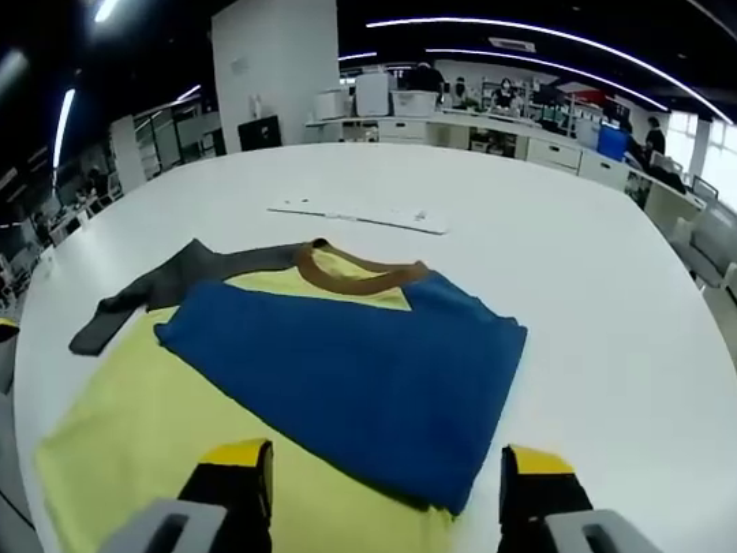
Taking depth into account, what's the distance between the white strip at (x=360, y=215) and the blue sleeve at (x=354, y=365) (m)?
Roughly 0.261 m.
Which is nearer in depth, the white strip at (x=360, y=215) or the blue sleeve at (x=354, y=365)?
It's the blue sleeve.
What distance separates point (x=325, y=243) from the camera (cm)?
Close to 33.1 cm.
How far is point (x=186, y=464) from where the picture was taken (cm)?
About 12.6 cm from the camera.
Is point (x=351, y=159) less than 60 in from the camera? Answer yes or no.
Yes
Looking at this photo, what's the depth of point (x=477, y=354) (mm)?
183 mm or so.
